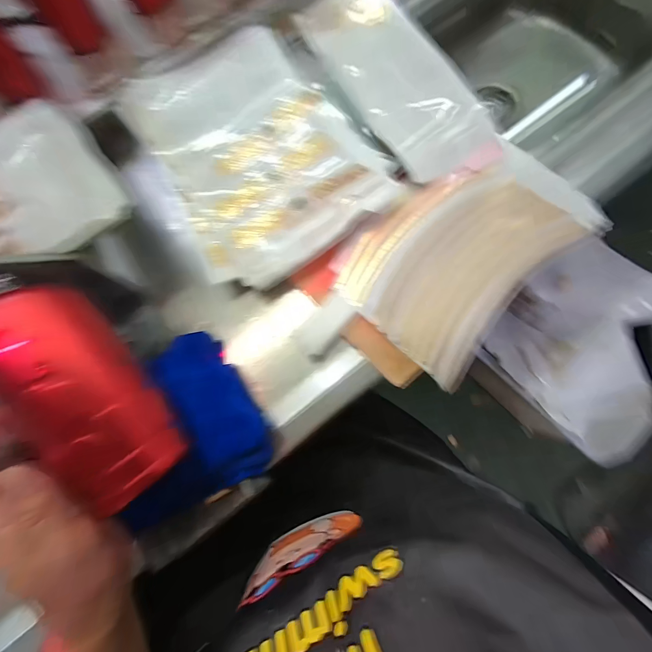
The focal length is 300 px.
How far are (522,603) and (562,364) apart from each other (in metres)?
0.664

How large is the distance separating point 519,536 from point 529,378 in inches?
23.48

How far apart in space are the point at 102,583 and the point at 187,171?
392 mm

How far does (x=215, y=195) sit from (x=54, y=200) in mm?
177

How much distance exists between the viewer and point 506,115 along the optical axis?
0.507m

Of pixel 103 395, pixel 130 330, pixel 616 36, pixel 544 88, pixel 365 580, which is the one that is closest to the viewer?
pixel 365 580

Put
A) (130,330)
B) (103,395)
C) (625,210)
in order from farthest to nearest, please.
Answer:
(625,210) → (130,330) → (103,395)

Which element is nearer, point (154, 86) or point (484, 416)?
point (154, 86)

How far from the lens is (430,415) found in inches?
37.84

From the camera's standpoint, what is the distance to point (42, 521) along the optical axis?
17.2 cm

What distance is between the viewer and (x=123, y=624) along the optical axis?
20.9 cm

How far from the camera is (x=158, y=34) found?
1.337 ft

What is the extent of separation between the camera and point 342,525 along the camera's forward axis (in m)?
0.261

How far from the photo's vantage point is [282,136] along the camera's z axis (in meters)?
0.376

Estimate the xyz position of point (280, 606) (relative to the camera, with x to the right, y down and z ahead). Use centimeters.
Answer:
(-3.0, 18.4, 19.4)

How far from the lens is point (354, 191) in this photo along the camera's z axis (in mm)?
327

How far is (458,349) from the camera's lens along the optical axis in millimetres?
293

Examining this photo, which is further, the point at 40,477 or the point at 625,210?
the point at 625,210

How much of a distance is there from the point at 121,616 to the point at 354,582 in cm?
16.9

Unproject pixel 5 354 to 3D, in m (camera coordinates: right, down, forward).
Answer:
(-0.199, 0.018, 0.184)

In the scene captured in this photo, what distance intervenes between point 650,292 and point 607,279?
0.129 metres

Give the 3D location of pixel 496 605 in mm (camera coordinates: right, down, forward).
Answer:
(84, 138, 146)

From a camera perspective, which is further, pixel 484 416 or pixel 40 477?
pixel 484 416
